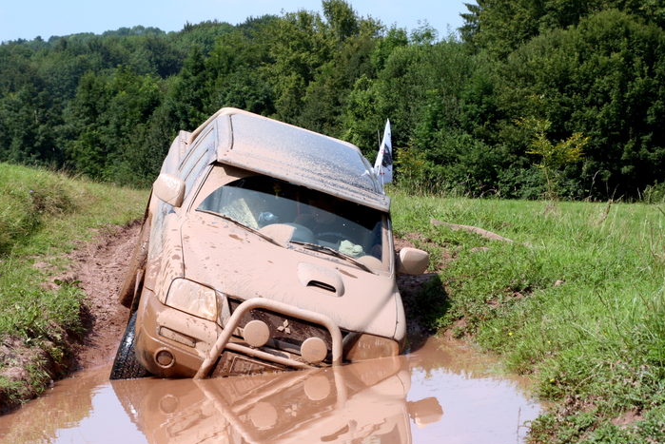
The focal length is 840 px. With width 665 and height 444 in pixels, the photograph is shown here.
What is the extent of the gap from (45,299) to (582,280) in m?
5.00

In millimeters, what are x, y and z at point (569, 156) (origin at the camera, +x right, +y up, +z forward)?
(10345, 2867, 36591)

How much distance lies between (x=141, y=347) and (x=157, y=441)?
3.93ft

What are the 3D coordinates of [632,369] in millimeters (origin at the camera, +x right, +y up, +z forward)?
(1718, -846, 4804)

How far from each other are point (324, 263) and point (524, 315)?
2018 millimetres

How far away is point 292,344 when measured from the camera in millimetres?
5930

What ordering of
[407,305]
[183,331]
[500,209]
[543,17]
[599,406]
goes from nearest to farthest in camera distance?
1. [599,406]
2. [183,331]
3. [407,305]
4. [500,209]
5. [543,17]

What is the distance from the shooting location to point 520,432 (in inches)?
185

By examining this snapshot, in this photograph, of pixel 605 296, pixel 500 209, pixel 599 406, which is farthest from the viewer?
pixel 500 209

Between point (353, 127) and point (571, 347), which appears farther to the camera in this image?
point (353, 127)

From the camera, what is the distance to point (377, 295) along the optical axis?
6.40 metres

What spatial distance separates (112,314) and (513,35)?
47.2 m

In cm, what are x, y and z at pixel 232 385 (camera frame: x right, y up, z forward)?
(-68, -111, 565)

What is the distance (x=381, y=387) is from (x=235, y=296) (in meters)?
1.19

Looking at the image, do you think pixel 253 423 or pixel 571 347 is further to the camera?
pixel 571 347

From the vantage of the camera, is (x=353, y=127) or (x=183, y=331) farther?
(x=353, y=127)

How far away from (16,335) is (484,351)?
12.4ft

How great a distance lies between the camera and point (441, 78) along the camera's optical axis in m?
47.9

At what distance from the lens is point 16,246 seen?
33.5 ft

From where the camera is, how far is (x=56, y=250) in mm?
10318

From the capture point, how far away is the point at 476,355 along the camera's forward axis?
22.9 ft

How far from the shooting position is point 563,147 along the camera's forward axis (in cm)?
3650

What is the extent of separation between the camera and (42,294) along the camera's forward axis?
7.83 m
